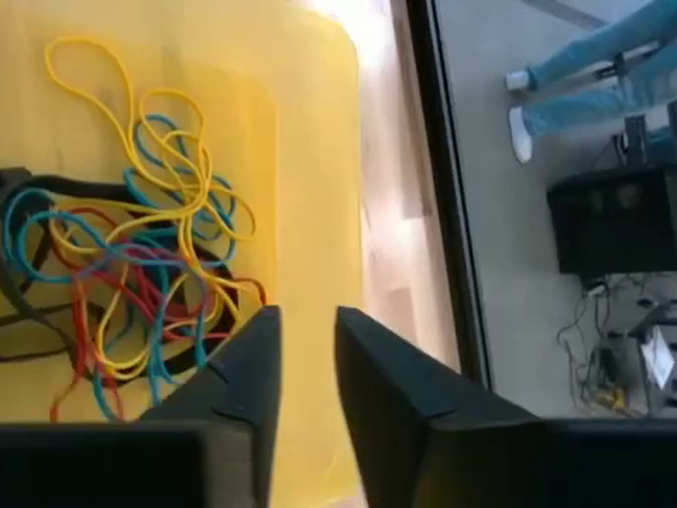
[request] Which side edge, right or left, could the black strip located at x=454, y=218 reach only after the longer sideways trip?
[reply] Left.
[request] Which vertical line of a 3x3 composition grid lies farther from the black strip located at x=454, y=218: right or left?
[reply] Left.
